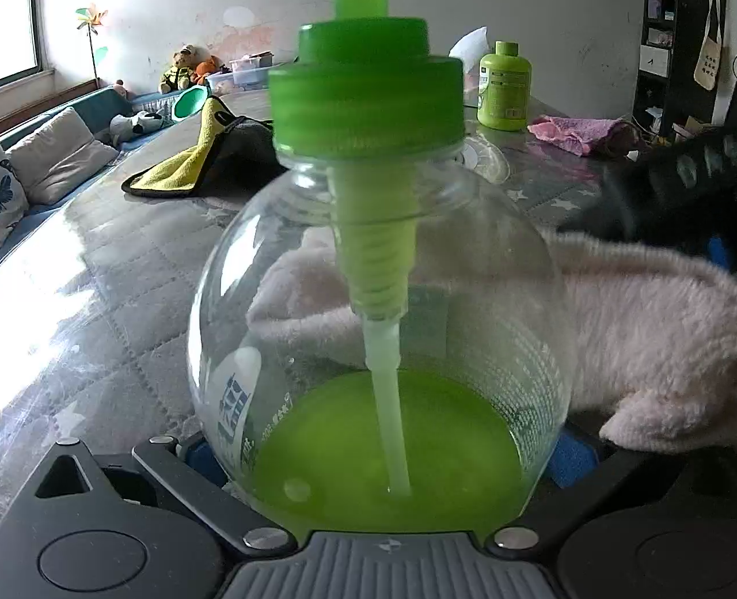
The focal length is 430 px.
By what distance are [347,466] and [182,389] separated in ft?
0.325

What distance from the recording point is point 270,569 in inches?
2.03

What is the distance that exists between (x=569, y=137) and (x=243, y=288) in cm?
43.3

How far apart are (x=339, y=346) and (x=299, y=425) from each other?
0.018 m

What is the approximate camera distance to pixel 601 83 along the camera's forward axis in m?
2.347

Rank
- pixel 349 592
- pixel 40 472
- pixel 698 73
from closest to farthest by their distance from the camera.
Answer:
pixel 349 592 → pixel 40 472 → pixel 698 73

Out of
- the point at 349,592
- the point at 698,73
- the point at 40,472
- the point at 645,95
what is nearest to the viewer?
the point at 349,592

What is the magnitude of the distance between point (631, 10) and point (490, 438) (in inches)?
129.96

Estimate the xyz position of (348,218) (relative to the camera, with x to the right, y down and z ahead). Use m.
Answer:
(-0.004, -0.014, 0.076)

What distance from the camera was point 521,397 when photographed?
0.270 ft

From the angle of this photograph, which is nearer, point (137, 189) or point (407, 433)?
point (407, 433)

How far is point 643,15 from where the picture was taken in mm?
2053

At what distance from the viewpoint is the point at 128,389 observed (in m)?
0.153

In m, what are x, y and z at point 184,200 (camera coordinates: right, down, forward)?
(-0.147, -0.079, 0.316)

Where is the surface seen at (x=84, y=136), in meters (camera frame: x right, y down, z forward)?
(-1.411, -0.804, 1.681)

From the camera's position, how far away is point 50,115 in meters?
1.626

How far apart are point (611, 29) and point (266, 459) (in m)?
3.194

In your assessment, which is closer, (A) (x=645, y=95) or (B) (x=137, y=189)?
(B) (x=137, y=189)

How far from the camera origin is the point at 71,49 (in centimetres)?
208.6

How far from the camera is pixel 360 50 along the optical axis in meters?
0.060

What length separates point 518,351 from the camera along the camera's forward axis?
0.082 meters

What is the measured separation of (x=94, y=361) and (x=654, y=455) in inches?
8.22

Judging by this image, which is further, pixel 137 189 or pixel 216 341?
pixel 137 189
